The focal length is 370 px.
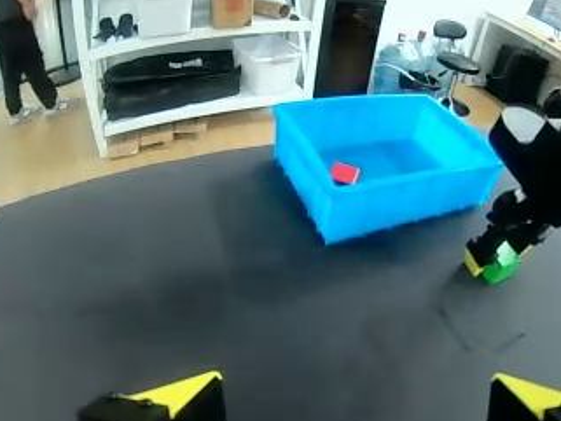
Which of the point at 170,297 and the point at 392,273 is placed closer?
the point at 170,297

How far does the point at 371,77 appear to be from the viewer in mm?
2181

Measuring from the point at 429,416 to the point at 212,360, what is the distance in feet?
0.55

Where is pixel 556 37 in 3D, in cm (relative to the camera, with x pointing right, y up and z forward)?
(199.0, 141.6, 199.2)

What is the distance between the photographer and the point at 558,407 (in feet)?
0.19

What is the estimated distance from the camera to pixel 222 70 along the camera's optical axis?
1.81 meters

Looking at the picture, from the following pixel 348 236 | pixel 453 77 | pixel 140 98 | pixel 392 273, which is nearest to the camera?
pixel 392 273

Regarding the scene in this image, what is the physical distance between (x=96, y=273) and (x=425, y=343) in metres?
0.30

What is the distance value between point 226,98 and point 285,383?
1806mm

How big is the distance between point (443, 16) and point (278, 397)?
106.38 inches

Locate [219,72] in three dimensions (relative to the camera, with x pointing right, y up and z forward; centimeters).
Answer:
(-33.5, 70.6, 179.0)

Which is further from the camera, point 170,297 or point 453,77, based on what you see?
point 453,77

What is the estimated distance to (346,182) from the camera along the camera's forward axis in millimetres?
373

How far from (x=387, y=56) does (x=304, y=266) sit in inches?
83.83

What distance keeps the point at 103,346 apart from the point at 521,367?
1.167ft

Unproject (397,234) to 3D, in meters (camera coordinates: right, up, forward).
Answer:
(0.120, -0.025, 0.364)

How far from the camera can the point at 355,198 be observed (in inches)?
12.57

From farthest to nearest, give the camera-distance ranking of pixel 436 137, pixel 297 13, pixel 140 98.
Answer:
pixel 297 13
pixel 140 98
pixel 436 137

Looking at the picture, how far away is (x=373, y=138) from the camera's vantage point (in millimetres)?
481

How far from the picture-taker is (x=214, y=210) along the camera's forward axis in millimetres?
386

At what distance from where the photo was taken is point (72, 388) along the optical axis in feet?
0.76

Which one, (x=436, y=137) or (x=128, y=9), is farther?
(x=128, y=9)

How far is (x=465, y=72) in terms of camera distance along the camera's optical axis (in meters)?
2.02
